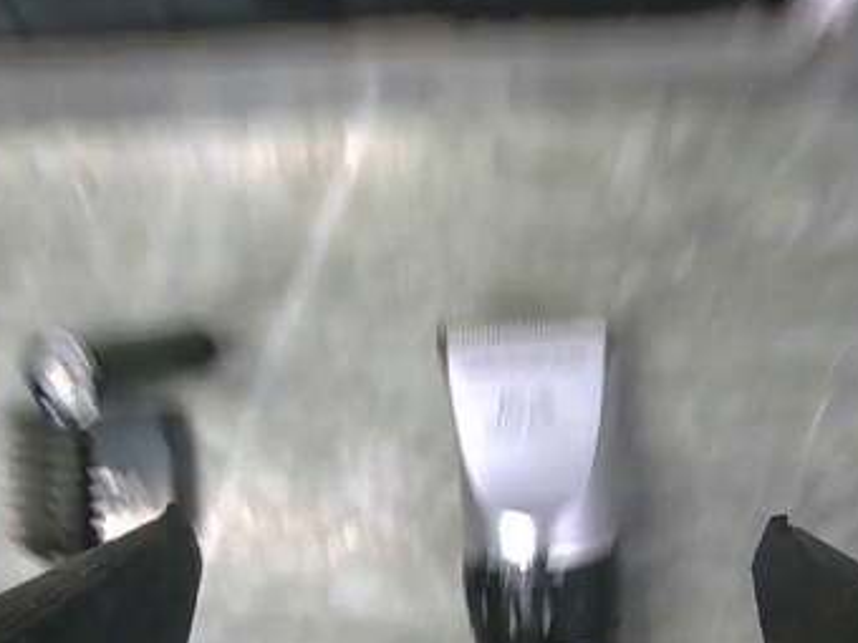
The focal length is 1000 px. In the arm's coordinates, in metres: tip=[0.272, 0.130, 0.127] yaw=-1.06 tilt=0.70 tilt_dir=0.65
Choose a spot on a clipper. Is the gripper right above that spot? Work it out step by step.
Clipper: pixel (531, 382)
Going straight down, the gripper lands at: (535, 428)
Gap right in the picture ≈ -0.001 m
Gap up in the picture ≈ 0.011 m
Picture right, in the arm's axes = (cos(yaw), sin(yaw)) = (cos(-1.06), sin(-1.06)) = (0.489, -0.872)
Picture up, in the arm's axes = (-sin(yaw), cos(yaw)) = (0.872, 0.489)
Move = gap right · picture right + gap up · picture up = -0.001 · (0.489, -0.872) + 0.011 · (0.872, 0.489) = (0.009, 0.006) m
Target = tip + move = (0.272, 0.130) + (0.009, 0.006) = (0.281, 0.136) m
Length of the move = √(0.009² + 0.006²) = 0.011 m
Lined up (within 0.02 m)? 0.011 < 0.02, so yes
